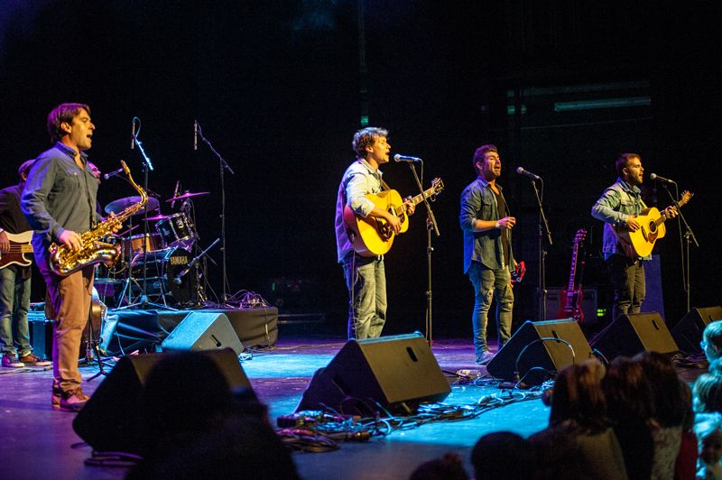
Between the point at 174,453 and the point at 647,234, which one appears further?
the point at 647,234

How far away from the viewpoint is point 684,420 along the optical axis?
3123 mm

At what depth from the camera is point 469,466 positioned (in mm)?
3771

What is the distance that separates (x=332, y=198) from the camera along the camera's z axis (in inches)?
492

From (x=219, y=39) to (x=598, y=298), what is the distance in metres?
6.83

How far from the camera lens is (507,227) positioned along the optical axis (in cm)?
775

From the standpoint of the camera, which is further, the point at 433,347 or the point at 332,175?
the point at 332,175

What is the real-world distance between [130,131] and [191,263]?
8.50 feet

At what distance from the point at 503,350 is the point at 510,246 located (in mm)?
1945

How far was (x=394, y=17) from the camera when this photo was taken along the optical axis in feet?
39.3

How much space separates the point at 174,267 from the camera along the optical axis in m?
10.3

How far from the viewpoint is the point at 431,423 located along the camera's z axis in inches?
189

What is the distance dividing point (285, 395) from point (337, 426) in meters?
1.55

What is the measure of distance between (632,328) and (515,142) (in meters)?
5.18

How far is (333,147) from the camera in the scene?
1234 cm

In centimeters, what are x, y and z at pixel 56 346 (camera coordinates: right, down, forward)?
(-197, 69, 522)

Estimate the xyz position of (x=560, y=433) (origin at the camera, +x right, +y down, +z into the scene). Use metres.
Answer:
(0.64, 0.62, 2.59)

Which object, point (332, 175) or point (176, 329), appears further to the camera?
point (332, 175)

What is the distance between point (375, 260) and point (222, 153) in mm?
6491

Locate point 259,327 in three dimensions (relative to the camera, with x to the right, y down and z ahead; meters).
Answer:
(-1.23, 1.07, 9.84)

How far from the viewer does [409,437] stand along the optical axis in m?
4.37

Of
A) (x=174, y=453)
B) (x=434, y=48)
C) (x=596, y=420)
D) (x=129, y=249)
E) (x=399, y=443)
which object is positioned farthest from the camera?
(x=434, y=48)

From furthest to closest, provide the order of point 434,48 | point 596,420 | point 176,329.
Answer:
1. point 434,48
2. point 176,329
3. point 596,420
